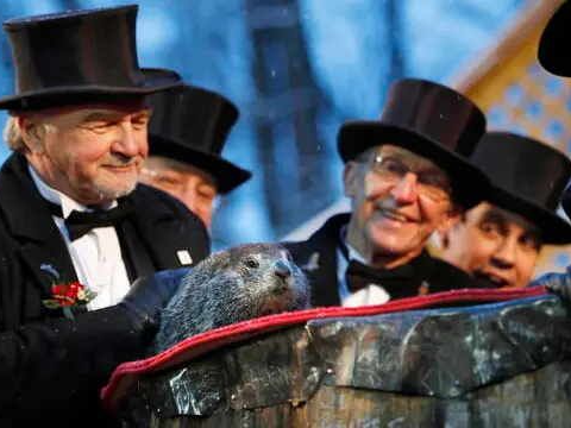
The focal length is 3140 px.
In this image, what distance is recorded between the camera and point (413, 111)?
1272 cm

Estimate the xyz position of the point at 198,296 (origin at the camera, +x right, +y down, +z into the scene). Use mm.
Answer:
(-231, 219, 8317)

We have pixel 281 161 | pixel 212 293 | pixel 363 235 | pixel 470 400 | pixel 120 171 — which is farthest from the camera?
pixel 281 161

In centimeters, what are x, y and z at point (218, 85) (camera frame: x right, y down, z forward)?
(-60, -115, 2804)

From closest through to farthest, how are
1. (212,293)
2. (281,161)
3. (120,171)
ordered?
1. (212,293)
2. (120,171)
3. (281,161)

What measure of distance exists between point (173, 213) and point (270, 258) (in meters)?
1.90

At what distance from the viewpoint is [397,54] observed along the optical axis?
2692 cm

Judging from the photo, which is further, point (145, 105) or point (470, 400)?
point (145, 105)

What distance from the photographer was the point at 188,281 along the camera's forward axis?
852cm

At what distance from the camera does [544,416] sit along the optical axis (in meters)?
6.13

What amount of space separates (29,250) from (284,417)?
2.83 m

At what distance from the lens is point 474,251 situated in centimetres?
1376

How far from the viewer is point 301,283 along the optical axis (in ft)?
27.0

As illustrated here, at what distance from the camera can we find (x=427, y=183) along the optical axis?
1241 cm

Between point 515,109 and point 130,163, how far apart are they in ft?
23.3

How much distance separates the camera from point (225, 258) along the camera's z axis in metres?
8.39

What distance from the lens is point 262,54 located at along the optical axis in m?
28.7

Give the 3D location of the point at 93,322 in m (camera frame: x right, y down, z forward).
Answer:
(-0.54, 0.30, 8.76)

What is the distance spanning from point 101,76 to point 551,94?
6907 mm

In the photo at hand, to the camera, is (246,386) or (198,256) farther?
(198,256)

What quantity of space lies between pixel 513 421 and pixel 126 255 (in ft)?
12.2

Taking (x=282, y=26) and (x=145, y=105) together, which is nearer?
(x=145, y=105)

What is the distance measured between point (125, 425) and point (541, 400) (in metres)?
1.72
